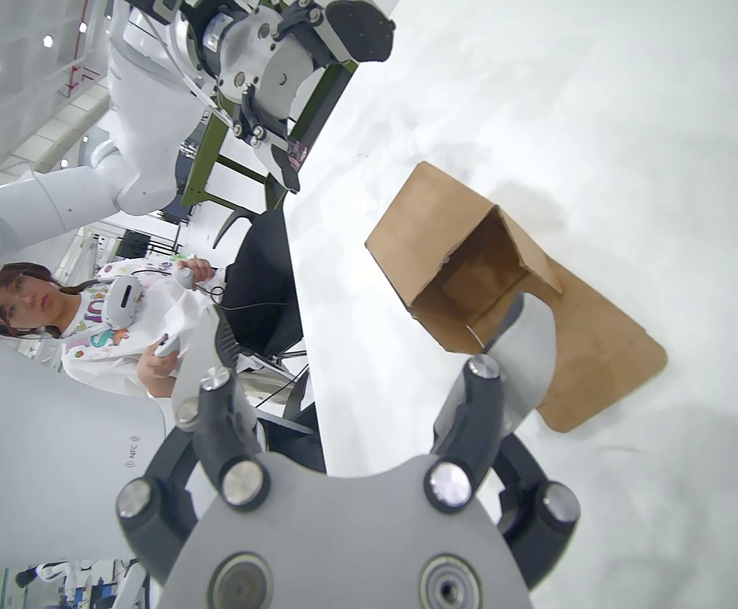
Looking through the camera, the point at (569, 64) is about 21.3 cm away.
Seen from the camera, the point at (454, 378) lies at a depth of 23.8 cm.
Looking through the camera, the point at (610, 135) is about 18.4 cm away.
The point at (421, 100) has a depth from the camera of 34.7 cm.
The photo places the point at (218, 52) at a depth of 21.1 cm.
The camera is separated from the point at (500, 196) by 24.1 cm.
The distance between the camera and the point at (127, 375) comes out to 72.3 cm.
